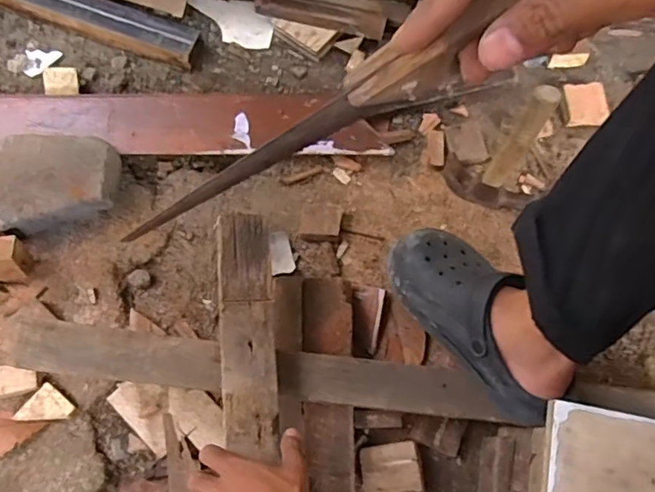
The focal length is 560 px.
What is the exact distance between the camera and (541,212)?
1.969 feet

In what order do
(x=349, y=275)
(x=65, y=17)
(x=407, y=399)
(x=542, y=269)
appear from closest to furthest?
1. (x=542, y=269)
2. (x=407, y=399)
3. (x=349, y=275)
4. (x=65, y=17)

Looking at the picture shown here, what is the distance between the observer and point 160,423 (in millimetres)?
705

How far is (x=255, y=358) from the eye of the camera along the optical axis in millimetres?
585

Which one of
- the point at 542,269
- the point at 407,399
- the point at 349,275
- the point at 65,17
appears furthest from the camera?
the point at 65,17

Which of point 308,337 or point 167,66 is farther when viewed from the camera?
point 167,66

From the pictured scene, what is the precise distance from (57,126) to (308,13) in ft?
1.387

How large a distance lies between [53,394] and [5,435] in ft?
0.263

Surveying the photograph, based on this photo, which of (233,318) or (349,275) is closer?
(233,318)

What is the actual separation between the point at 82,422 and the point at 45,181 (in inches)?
13.00

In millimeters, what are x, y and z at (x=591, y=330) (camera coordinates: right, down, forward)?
(242, 80, 532)

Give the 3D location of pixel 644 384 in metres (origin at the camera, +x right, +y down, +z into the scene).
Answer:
(0.415, 0.185, 0.755)

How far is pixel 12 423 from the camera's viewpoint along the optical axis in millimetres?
679

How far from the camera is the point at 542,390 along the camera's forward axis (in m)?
0.592

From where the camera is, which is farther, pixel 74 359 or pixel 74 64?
pixel 74 64

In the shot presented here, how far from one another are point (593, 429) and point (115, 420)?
56.4 cm

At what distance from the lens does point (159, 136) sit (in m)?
0.828

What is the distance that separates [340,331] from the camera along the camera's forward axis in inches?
27.39

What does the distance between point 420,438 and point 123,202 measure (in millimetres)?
538

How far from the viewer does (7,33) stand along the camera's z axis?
922 millimetres

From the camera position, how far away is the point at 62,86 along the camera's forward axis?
0.874m

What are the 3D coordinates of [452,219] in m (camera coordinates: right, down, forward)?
(0.178, -0.034, 0.827)

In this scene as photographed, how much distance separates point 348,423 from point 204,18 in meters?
0.685
